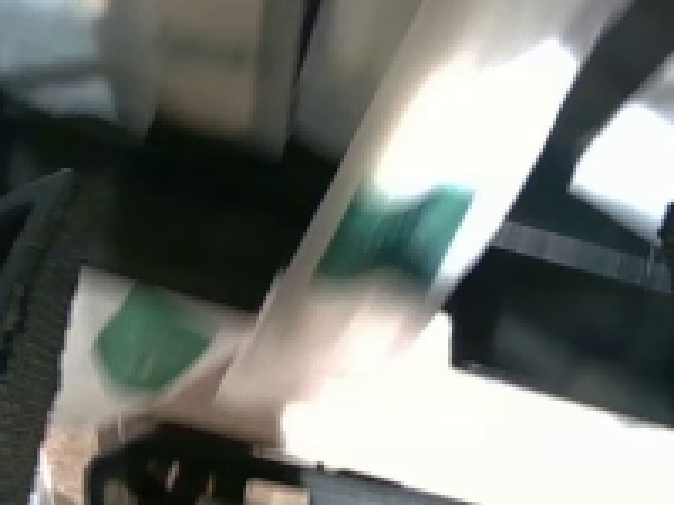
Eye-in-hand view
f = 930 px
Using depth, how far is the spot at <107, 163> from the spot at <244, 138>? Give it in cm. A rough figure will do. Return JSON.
{"value_cm": 3}
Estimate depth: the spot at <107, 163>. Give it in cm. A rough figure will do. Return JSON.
{"value_cm": 22}
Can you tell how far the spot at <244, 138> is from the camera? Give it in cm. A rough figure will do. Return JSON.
{"value_cm": 21}
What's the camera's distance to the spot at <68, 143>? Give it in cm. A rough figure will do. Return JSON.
{"value_cm": 22}
